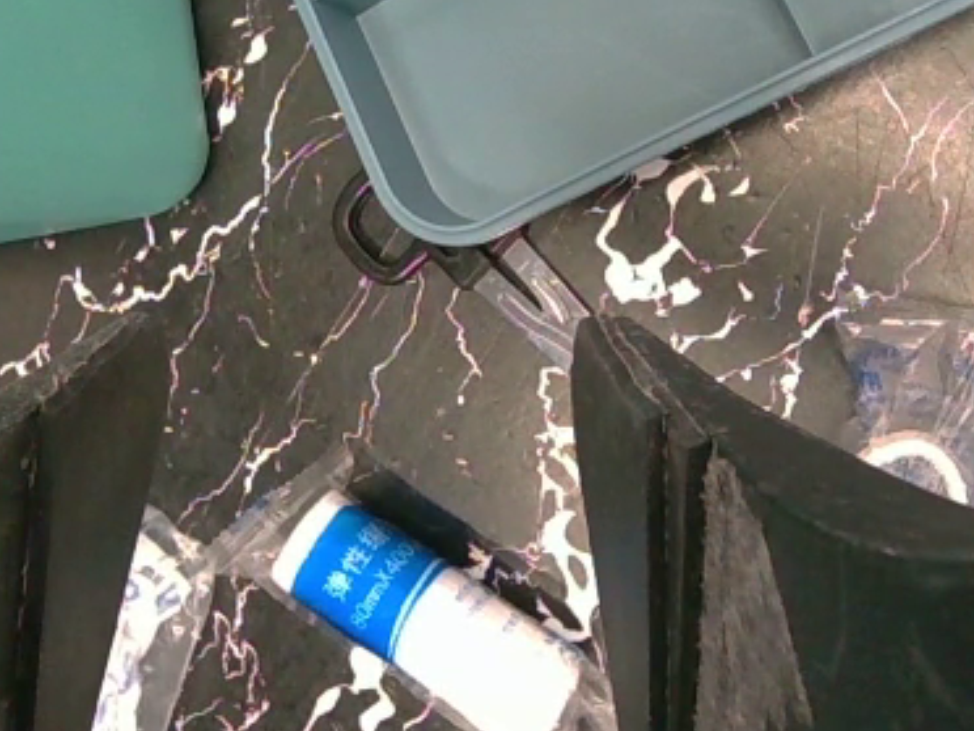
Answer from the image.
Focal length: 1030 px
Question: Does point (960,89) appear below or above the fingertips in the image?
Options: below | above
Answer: above

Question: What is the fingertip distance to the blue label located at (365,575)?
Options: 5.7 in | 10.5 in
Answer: 5.7 in

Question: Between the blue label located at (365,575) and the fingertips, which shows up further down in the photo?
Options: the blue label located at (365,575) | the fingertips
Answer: the blue label located at (365,575)

